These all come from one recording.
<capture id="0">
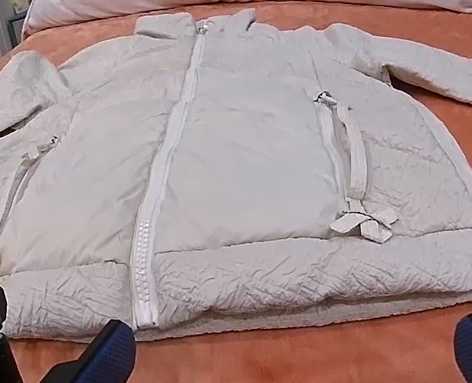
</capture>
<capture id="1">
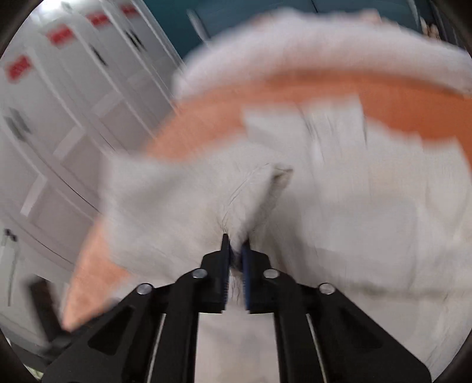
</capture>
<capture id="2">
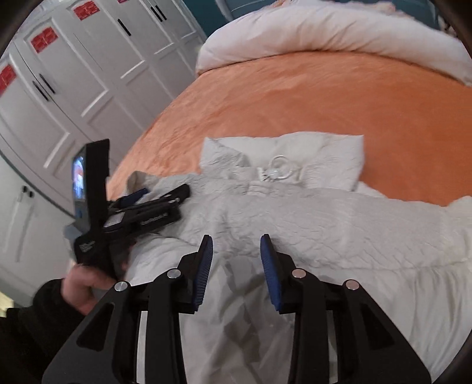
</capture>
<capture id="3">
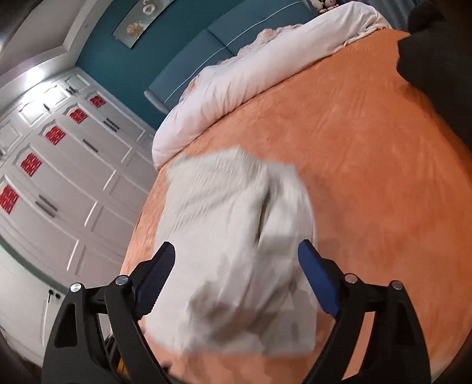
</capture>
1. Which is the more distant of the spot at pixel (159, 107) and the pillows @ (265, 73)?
the spot at pixel (159, 107)
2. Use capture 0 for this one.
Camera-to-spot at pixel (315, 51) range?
about 54.6 cm
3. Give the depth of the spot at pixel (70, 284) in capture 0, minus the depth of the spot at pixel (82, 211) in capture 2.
11.1 cm
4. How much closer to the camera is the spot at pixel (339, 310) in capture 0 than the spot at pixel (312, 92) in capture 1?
19.6 cm
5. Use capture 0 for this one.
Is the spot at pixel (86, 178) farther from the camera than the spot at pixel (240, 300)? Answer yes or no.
yes
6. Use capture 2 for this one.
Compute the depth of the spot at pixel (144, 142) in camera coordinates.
about 55.7 cm
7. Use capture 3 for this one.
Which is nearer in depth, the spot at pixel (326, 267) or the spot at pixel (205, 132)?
the spot at pixel (326, 267)
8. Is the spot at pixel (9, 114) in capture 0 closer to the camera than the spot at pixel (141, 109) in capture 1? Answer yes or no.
yes
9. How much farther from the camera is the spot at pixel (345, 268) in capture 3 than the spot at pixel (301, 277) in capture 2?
11.4 cm
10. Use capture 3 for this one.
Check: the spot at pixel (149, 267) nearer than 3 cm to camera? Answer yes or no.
no
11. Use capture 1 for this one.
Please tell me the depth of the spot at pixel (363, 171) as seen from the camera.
about 19.6 cm
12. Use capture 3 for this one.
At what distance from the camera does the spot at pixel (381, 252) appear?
about 16.2 cm
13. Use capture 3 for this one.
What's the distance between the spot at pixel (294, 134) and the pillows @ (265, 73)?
about 47.3 cm
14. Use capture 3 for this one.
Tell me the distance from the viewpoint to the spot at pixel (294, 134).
about 42.0 cm
